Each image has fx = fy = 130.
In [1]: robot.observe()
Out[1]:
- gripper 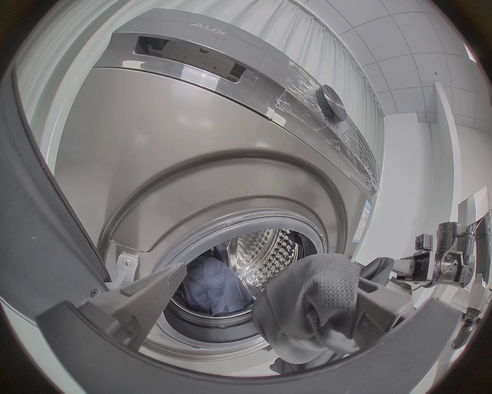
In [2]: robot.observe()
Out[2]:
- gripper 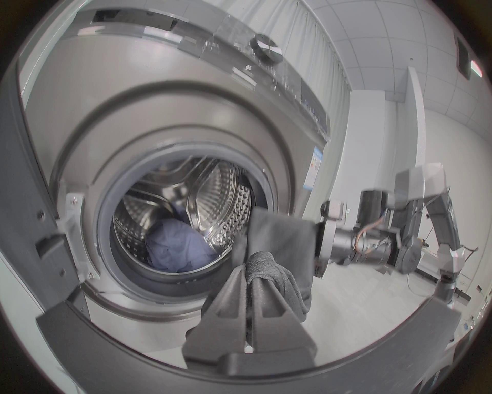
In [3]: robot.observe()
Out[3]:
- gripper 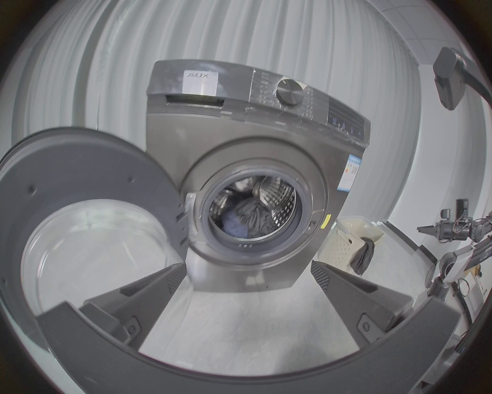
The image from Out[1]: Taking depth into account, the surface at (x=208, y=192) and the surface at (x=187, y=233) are 1.9 inches apart.
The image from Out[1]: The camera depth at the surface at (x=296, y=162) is 6.2 inches.
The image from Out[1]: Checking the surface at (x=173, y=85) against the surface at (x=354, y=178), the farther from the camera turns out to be the surface at (x=354, y=178).
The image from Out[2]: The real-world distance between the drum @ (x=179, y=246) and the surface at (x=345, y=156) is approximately 103.2 inches.
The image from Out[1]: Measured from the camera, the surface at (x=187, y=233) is 5.0 inches away.
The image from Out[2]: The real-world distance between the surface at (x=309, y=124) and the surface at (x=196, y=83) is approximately 9.8 inches.
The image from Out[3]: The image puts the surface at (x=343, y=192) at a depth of 14.4 inches.
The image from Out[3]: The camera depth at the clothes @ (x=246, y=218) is 22.1 inches.
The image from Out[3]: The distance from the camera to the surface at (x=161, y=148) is 9.9 inches.
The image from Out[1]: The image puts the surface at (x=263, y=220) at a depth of 5.9 inches.
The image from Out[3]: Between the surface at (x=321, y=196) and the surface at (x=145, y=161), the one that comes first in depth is the surface at (x=145, y=161).
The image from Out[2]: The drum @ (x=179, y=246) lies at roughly 13.4 inches from the camera.
